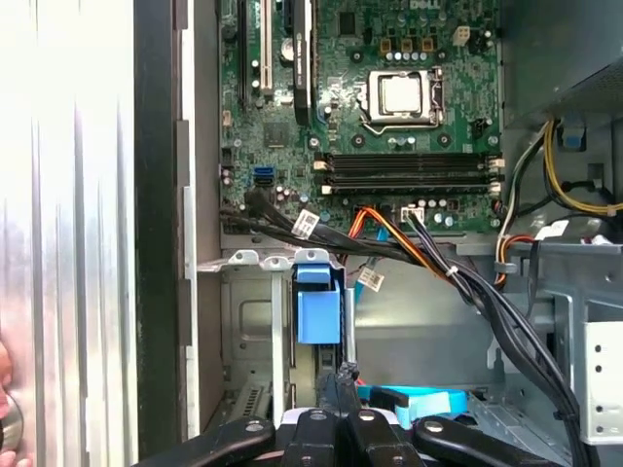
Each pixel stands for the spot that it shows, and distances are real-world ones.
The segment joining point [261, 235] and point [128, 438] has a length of 22.2 cm.
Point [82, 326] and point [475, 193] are 37.2 cm apart.
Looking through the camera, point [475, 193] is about 33.3 cm away.
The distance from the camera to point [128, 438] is 34.8 cm.
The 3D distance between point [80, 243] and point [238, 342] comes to 17.2 cm.
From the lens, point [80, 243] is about 34.9 cm away.
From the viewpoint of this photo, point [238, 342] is 34.3 cm away.
